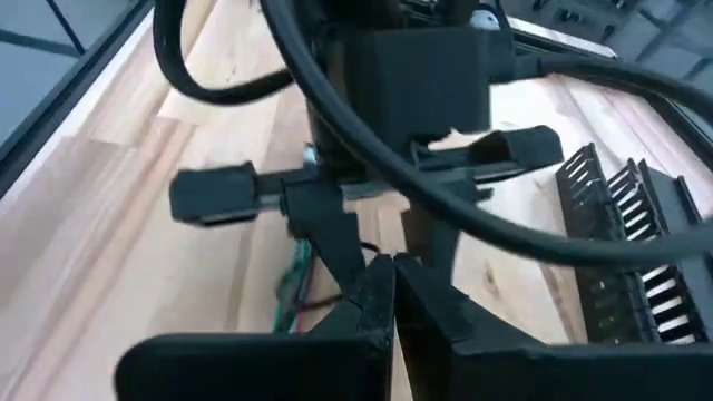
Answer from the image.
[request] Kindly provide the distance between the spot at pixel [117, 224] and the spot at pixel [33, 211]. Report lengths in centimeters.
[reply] It comes to 4cm.
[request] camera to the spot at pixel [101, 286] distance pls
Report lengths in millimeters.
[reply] Estimated at 191mm.
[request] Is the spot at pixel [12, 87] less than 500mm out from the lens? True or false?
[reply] false
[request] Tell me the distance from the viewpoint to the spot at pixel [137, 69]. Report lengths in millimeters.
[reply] 305mm from the camera.
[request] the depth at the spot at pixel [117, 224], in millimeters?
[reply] 215mm or so.
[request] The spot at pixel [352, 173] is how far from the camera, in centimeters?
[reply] The camera is 17cm from the spot at pixel [352, 173].
